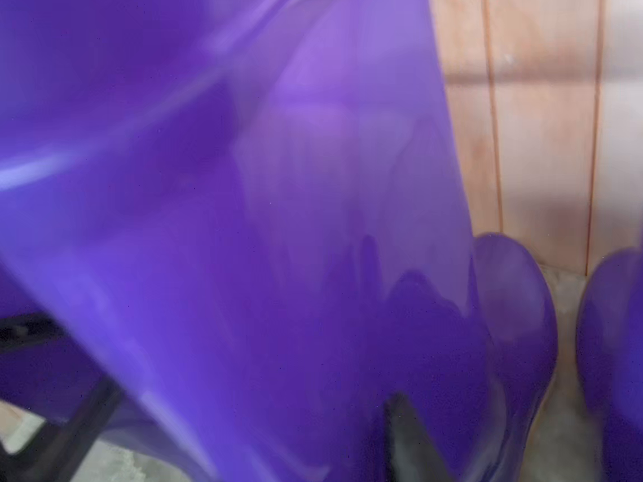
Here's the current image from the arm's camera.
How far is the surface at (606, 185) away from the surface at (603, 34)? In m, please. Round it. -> roughly 0.11 meters
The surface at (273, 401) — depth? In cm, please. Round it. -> roughly 7 centimeters
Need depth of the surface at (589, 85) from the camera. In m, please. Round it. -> roughly 0.26 meters
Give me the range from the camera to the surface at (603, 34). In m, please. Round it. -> roughly 0.23 meters
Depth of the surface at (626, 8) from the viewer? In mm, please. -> roughly 215 millimeters
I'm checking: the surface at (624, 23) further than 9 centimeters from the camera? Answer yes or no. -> yes
